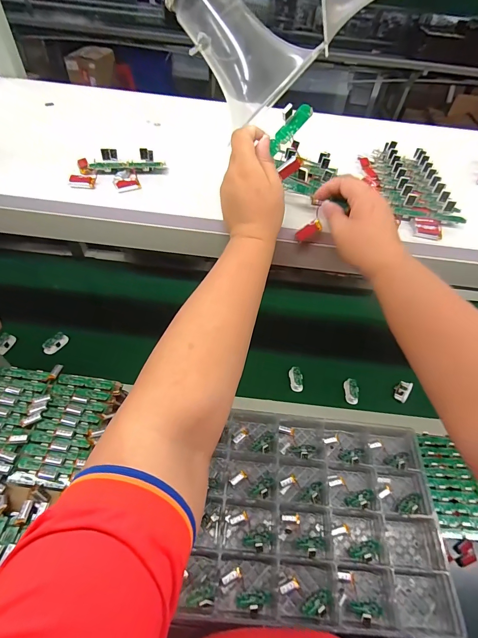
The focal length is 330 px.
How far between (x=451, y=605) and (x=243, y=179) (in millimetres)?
672

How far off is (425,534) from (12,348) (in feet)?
3.140

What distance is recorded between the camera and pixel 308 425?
2.122ft

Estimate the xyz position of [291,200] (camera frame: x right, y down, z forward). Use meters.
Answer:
(0.072, -0.161, 0.442)

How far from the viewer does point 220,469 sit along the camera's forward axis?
1.965ft

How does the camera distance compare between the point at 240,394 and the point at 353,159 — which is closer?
the point at 353,159

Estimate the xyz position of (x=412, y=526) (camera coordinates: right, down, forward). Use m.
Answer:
(0.304, 0.364, 0.570)

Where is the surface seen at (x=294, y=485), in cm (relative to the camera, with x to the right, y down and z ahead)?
(10.2, 30.3, 59.3)

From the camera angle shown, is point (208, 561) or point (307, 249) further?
point (208, 561)

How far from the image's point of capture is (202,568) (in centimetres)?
50.8

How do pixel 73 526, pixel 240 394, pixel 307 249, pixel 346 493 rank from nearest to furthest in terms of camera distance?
pixel 73 526 < pixel 307 249 < pixel 346 493 < pixel 240 394

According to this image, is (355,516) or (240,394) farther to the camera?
(240,394)

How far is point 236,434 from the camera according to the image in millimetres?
637

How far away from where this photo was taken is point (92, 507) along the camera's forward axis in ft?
0.638

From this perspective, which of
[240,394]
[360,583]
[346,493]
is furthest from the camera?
[240,394]

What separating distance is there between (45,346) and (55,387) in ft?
0.779

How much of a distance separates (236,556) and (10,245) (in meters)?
0.857

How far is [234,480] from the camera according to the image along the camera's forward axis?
1.900 ft

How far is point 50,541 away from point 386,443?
640 millimetres

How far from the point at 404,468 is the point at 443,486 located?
0.092m

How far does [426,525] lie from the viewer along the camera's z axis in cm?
56.6

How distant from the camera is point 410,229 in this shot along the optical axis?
0.404 metres

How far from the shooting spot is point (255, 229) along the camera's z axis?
34.6 centimetres
